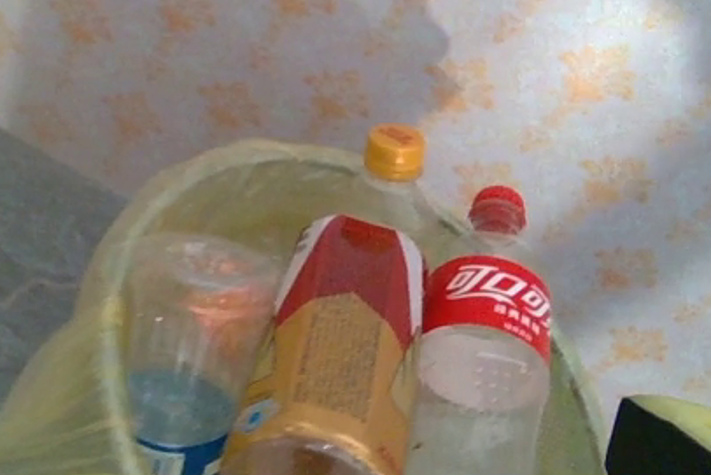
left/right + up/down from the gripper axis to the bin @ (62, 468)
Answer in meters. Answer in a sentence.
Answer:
Shift 0.075 m left and 0.130 m down.
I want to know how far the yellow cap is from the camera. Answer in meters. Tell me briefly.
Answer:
About 0.346 m.
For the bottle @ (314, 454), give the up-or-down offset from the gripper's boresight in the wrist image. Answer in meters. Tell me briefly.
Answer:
Roughly 0.111 m down.
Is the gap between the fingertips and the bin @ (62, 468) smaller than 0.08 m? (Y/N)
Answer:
N.
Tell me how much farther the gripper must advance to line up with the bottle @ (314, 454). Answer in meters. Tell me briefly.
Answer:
0.099 m along the approach axis.
